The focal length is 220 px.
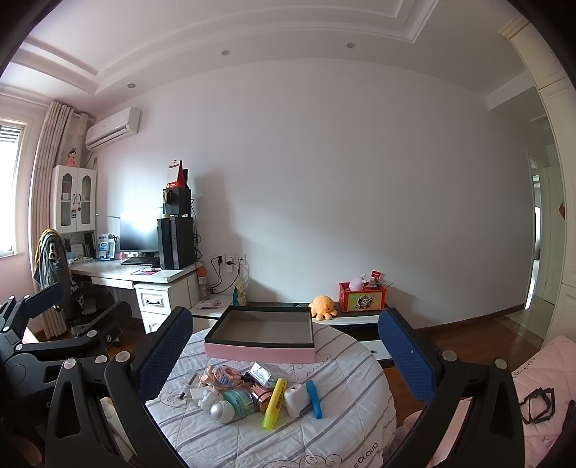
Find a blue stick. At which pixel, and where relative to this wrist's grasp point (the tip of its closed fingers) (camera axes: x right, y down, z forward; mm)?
(313, 399), offset (56, 255, 220)

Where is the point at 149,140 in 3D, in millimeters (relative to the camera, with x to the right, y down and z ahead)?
(-1333, -1052, 1717)

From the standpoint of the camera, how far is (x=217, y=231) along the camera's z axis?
1737 millimetres

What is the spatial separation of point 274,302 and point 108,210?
78.68 inches

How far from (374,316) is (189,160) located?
1927 millimetres

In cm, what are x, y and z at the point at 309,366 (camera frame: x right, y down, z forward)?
(6.3, 29.4, 48.3)

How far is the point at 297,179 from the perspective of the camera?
5.450 ft

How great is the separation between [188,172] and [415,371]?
1.839 m

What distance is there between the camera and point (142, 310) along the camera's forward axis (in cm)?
127.2

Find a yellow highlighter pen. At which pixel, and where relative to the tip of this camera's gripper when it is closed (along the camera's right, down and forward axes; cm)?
(274,403), offset (-1.7, 24.2, 19.2)

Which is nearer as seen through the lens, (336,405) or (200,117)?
(336,405)

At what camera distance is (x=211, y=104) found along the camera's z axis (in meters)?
1.645

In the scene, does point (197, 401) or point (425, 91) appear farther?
point (425, 91)

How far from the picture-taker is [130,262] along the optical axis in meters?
1.623

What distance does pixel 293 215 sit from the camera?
1.685 meters

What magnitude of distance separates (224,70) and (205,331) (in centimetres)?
222.6

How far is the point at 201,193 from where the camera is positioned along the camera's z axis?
1.722m

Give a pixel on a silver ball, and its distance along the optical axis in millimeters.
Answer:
(221, 411), 295 millimeters

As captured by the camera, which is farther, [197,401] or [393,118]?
[393,118]

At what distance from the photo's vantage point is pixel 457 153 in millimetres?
1510
